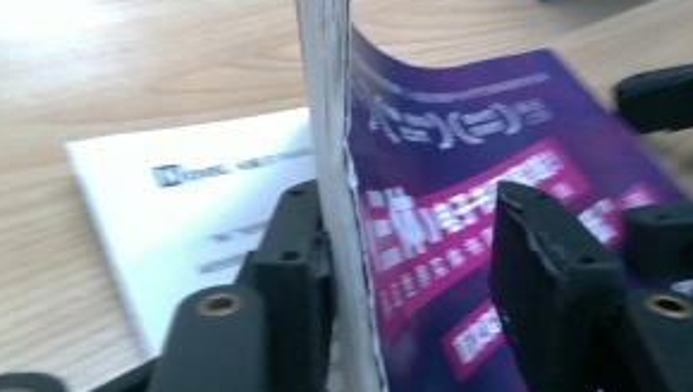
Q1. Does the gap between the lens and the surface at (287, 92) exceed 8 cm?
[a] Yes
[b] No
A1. a

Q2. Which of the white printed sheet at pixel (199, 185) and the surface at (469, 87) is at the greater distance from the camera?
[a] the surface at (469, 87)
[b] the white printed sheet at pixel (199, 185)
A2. a

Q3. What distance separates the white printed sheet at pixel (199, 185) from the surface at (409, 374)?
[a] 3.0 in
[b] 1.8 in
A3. a

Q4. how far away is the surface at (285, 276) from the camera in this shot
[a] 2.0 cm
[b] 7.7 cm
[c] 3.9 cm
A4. b

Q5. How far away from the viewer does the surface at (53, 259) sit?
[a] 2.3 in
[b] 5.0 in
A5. b

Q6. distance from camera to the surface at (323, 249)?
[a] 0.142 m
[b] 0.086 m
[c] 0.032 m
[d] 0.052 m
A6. b

